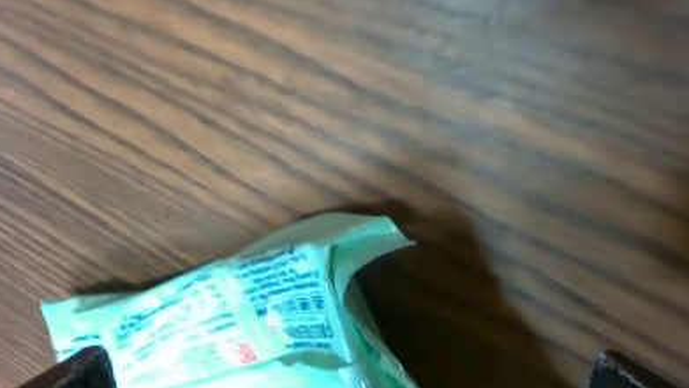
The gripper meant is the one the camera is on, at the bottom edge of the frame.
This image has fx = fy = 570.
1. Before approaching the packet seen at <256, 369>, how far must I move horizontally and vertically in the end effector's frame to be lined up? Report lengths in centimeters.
2.1 cm left / 2.3 cm down
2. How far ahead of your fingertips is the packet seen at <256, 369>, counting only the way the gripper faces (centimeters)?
About 2.7 cm
